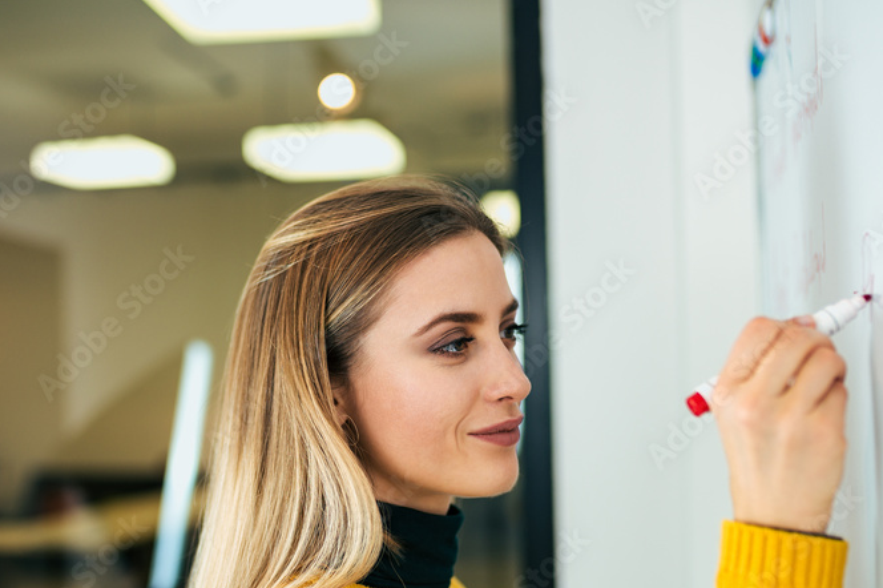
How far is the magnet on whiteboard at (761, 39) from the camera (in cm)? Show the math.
Edge pixels: (773, 8), (752, 77)
Actual size ≈ 10.2 cm
Apparent size = √((773 − 752)² + (77 − 8)²) = 72 px
Focal length ≈ 900 px
Distance from the camera = focal length × actual size / apparent size = 900 × 10.2 / 72 = 127.5 cm
